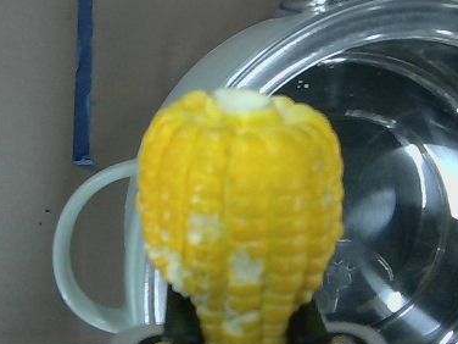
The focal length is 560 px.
Where along the depth axis is the corn at pixel column 240, row 199, counting from the camera?
~12.6cm

What's the vertical misalignment between the gripper heading and the corn at pixel column 240, row 199, seen in the wrist cam?
3.9cm up

